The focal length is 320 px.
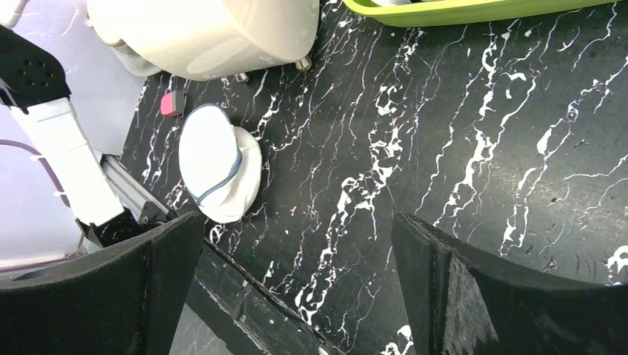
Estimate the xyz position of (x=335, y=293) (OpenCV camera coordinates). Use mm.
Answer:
(29, 153, 437)

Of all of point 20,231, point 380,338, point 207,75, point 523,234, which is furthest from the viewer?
point 20,231

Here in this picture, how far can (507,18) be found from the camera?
13.69 inches

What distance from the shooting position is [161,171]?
2.183ft

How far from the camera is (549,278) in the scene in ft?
0.228

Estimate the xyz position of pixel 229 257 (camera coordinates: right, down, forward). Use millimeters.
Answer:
(-145, 132, 551)

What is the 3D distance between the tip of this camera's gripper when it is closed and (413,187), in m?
0.278

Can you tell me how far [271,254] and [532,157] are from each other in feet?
1.200

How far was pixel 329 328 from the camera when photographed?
1.434 ft

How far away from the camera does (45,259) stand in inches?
29.54

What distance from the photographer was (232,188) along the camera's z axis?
0.480 metres

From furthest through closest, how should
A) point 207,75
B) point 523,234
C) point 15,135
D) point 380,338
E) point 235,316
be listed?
point 15,135 > point 235,316 > point 207,75 > point 380,338 > point 523,234

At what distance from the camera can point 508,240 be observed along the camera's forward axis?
1.109 feet

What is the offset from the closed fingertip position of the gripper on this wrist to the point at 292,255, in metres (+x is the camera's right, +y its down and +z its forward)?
(-0.025, 0.094, 0.330)

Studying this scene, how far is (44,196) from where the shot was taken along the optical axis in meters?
0.717

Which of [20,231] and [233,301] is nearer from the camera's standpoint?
[233,301]

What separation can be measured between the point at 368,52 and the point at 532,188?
263 mm

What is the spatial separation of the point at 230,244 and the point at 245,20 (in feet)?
1.163

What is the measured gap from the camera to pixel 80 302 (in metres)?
0.068

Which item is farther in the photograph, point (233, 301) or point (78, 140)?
point (233, 301)

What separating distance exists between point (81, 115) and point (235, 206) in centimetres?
49.2

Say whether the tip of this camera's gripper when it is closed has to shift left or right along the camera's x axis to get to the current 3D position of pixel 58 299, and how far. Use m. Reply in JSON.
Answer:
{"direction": "left", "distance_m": 0.041}

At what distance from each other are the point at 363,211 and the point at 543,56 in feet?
0.861

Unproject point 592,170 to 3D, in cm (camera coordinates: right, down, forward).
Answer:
(26.9, -1.0, 30.7)

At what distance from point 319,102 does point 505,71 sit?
239 mm

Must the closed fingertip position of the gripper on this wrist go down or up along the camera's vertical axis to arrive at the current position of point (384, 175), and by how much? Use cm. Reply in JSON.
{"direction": "up", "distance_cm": 2.4}
